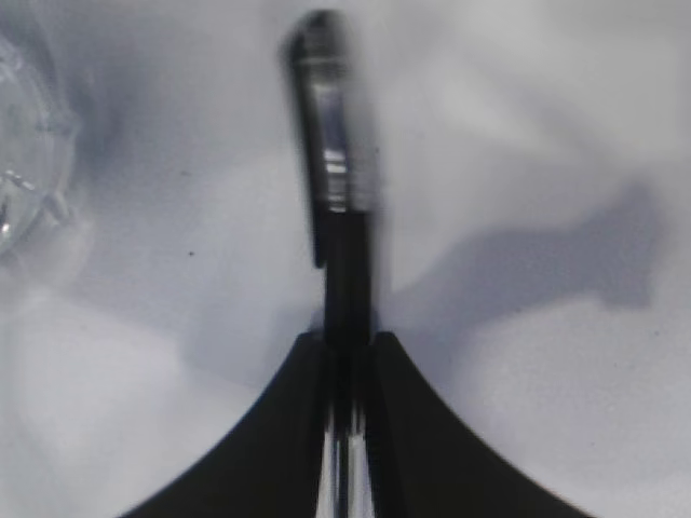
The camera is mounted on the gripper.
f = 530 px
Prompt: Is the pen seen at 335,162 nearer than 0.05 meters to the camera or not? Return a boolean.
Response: false

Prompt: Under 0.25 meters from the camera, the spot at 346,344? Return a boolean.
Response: true

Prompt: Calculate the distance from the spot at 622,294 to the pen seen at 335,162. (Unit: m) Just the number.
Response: 0.069

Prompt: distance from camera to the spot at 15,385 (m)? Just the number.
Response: 0.129

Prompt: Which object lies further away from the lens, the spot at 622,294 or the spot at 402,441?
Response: spot at 622,294

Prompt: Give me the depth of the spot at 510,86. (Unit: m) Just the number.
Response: 0.110

